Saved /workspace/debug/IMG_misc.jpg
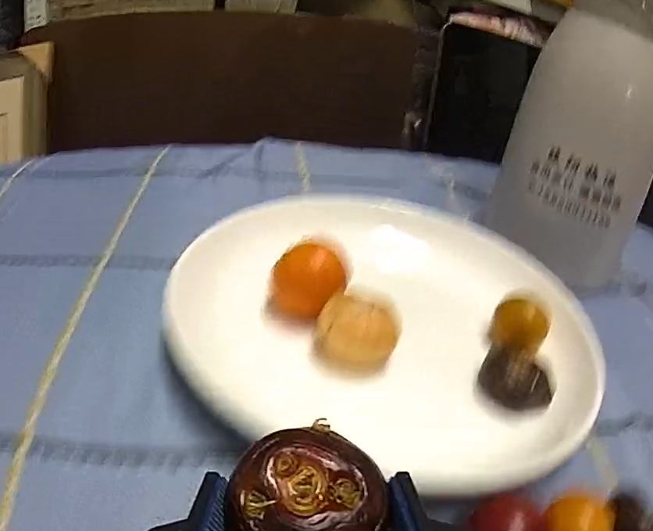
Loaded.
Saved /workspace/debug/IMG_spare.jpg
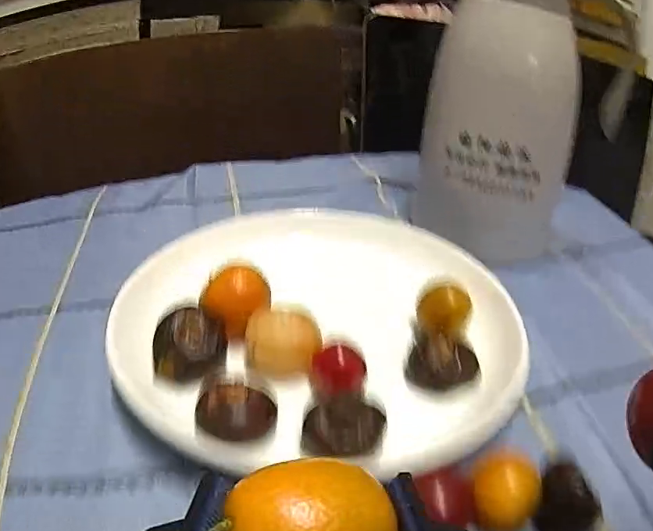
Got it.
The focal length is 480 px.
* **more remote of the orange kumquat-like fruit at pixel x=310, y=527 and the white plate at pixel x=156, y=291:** The white plate
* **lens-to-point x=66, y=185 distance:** 100.7 cm
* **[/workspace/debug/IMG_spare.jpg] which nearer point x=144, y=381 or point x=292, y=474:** Point x=292, y=474
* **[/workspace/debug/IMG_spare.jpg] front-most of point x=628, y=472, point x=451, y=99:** Point x=628, y=472
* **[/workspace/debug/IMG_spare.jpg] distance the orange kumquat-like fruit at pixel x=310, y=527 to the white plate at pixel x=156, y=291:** 25.6 cm
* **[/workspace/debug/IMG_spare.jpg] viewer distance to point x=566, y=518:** 18.3 cm
